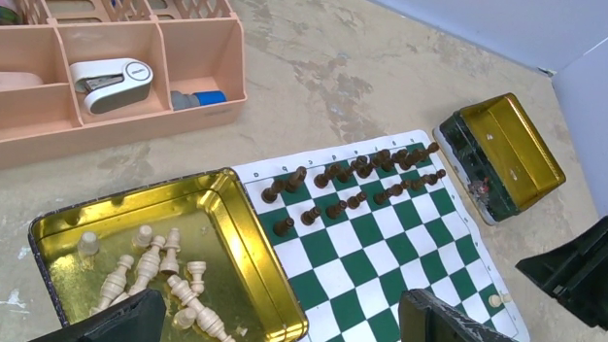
Prompt: What distance along the pointing axis separates the jaws from the board at (358, 246)? I need it in inches.
Response: Around 9.0 inches.

Prompt: Left or right of the gripper: the board at (358, 246)?
Response: Right.

Prompt: How far do the fingertips need to slide left or right to match up with the tin at (65, 279)? I need it in inches.
Response: Left: 7.3 inches.

Prompt: Given the gripper's current pointing direction, how far ahead of the fingertips is the tin at (65, 279)? I need it in inches.
Response: Around 4.4 inches.

